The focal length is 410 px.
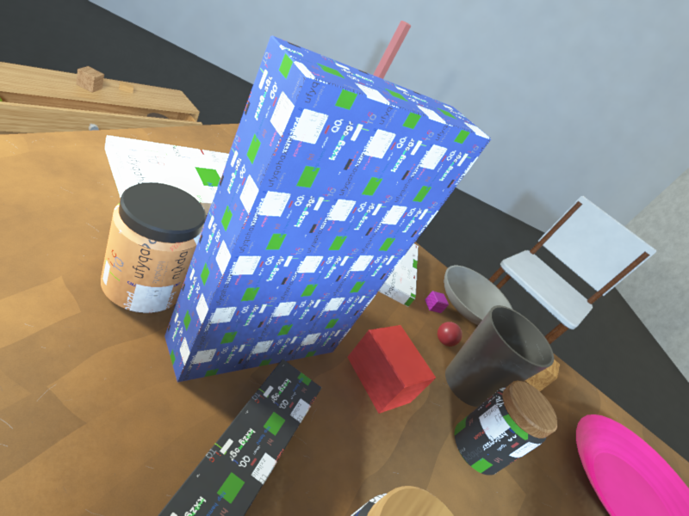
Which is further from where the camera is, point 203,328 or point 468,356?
point 468,356

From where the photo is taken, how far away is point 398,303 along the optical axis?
619 mm

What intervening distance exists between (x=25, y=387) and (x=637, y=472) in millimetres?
738

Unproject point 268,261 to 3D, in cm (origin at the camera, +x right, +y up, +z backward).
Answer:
(-5.7, -0.2, -30.5)

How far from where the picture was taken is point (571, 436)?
0.58 metres

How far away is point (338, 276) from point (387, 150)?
12.9cm

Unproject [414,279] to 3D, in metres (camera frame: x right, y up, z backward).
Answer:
(0.112, -0.034, -0.654)

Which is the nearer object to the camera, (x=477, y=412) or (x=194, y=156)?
(x=477, y=412)

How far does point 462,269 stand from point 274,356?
1.414 ft

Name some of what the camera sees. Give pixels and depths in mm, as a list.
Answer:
- ball (450, 334): 573 mm
- jar (505, 427): 412 mm
- bowl (472, 293): 736 mm
- cup (495, 358): 473 mm

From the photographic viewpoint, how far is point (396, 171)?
30.0 cm

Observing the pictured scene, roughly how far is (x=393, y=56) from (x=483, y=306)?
1752 mm

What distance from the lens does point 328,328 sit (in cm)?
43.3

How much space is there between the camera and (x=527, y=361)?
45.4 cm

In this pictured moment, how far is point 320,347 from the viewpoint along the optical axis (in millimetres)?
456

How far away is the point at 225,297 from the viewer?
0.31 m

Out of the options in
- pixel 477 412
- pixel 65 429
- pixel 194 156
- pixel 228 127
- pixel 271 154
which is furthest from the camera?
pixel 228 127

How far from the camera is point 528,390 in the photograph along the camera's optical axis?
434 millimetres
